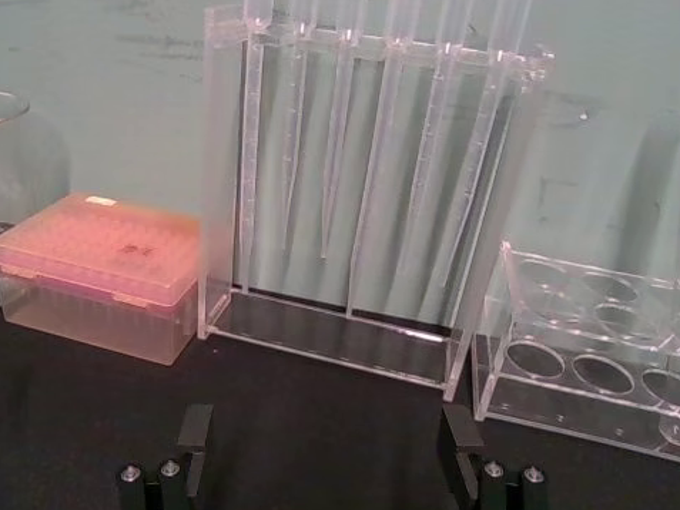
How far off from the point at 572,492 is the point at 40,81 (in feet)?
1.279

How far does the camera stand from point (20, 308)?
12.48 inches

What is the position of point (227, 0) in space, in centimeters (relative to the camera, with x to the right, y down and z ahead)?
(-6.4, -14.5, 31.2)

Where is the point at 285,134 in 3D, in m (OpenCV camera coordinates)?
(-0.033, -0.074, 0.340)

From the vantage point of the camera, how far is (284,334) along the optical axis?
1.153 feet

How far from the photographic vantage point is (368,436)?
288 mm

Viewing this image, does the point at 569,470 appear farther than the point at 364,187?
No

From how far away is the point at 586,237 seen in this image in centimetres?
34.0

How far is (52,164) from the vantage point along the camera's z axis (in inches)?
14.97

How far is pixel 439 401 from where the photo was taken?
12.51 inches

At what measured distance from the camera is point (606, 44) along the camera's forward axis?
11.44 inches

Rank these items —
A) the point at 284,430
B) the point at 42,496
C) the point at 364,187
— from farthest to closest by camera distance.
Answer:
1. the point at 364,187
2. the point at 284,430
3. the point at 42,496

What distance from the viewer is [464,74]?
303mm

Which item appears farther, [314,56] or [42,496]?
[314,56]

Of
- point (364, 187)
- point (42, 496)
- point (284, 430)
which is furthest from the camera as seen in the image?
point (364, 187)

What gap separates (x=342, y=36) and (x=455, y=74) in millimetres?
65

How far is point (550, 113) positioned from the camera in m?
0.311

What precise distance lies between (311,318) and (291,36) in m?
0.178

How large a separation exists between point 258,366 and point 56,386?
0.109 m

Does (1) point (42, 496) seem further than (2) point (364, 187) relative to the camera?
No

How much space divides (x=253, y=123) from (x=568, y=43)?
7.00 inches

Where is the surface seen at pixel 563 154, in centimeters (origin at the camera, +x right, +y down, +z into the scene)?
(12.4, -5.6, 32.0)

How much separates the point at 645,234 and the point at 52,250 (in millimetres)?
340
